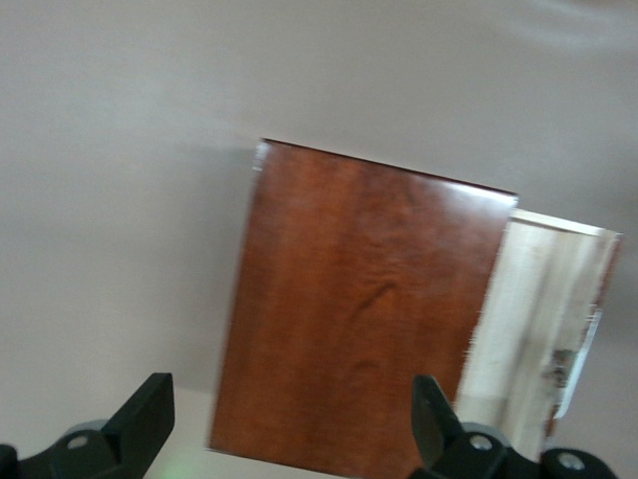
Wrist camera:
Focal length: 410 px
### closer one? the spot at pixel <628, 296> / the spot at pixel <411, 469>
The spot at pixel <411, 469>.

### closer one? the spot at pixel <448, 355> / the spot at pixel <545, 335>
The spot at pixel <448, 355>.

### Estimate how far the spot at pixel <64, 282> lies from the spot at pixel <448, 355> in the physical scene. Report lengths in m.
~0.584 m.

### Estimate how far the spot at pixel <545, 335> lies from the spot at pixel <411, 469> in the physical scene. Report lengths in m.
~0.226 m.

### What's the distance from my viewpoint to the spot at pixel <591, 86>? Report lengths in m.
~0.585 m.

### If I'm looking through this camera, how far away is the spot at pixel <562, 196>? Report lengths in m.
~0.611 m.

